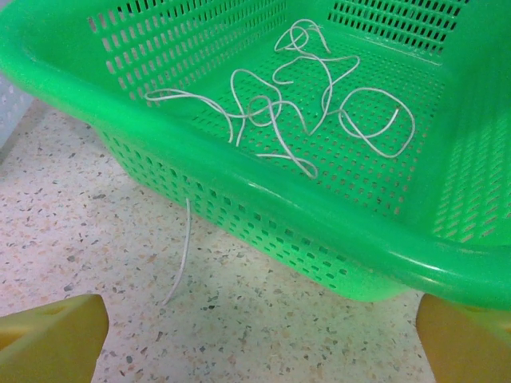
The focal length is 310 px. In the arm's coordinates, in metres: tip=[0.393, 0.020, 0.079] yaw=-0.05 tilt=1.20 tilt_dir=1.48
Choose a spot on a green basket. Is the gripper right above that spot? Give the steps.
Green basket: pixel (318, 219)
Spot straight below the gripper: (246, 368)
Gap right in the image: about 0.014 m
Gap up in the image: about 0.018 m
Image right, in the arm's axes = (cos(yaw), sin(yaw)) = (cos(-0.05), sin(-0.05)) = (0.999, -0.050)
Image up, in the arm's axes = (-sin(yaw), cos(yaw)) = (0.050, 0.999)
Move = gap right * image right + gap up * image up = 0.014 * (0.999, -0.050) + 0.018 * (0.050, 0.999) = (0.015, 0.017) m
New position = tip + move = (0.393, 0.020) + (0.015, 0.017) = (0.408, 0.037) m
Length of the move = sqrt(0.015^2 + 0.017^2) = 0.023 m
Lined up (within 0.02 m)? 0.023 >= 0.02, so no
